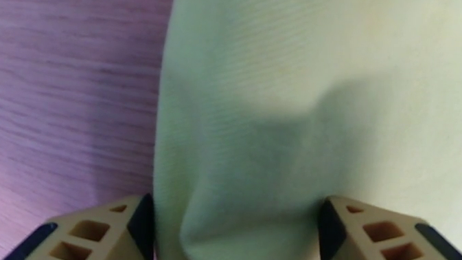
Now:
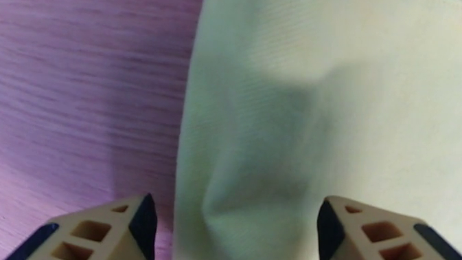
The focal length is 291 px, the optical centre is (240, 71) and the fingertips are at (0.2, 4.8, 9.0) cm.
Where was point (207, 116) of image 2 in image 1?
[183, 138]
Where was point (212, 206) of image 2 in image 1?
[189, 236]
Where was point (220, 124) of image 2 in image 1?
[196, 147]
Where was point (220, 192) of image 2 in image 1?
[196, 225]
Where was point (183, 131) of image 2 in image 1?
[157, 153]
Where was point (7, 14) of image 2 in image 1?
out of view
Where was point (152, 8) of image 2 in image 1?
[121, 11]
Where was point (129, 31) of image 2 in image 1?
[97, 39]
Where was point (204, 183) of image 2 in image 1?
[182, 210]
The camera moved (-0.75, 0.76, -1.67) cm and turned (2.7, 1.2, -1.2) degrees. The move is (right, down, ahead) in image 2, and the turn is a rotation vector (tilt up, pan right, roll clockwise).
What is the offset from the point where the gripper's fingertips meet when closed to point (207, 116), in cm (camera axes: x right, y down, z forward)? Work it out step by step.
Same point in image 1: (183, 138)
Lens distortion: small
Without the rotation = (183, 138) rotated by (-2.7, -1.2, 1.2) degrees = (174, 152)
Shift in y = 152 − 116 = 36 px
Pixels from centre = 152 − 71 = 81 px
Depth = (focal length × move down − pixels from centre × move ahead) / shift = (291 × 0.76 − 81 × (-1.67)) / 36 = (221.16 − (-135.27)) / 36 = 356.43 / 36 = 9.9 cm
Right of the camera = (x − centre x) × depth / focal length = (207 − 240) × 9.9 / 291 = -1.1 cm
Down from the camera = (y − centre y) × depth / focal length = (116 − 71) × 9.9 / 291 = 1.5 cm
From the fingertips = (right, down, depth) − fingertips = (-1.1, 1.5, 9.9) − (0.2, 4.8, 9.0) = (-1.3, -3.3, 0.9) cm
Would the fingertips close on that exact spot? no
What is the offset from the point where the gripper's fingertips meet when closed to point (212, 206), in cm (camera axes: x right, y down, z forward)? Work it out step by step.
Same point in image 1: (189, 236)
Lens distortion: too large to triangulate
Depth ≈ 9.6 cm
Right of the camera ≈ -1.0 cm
Down from the camera ≈ 4.9 cm
From the fingertips = (right, down, depth) − fingertips = (-1.0, 4.9, 9.6) − (0.2, 4.8, 9.0) = (-1.2, 0.1, 0.6) cm
Would the fingertips close on that exact spot? yes
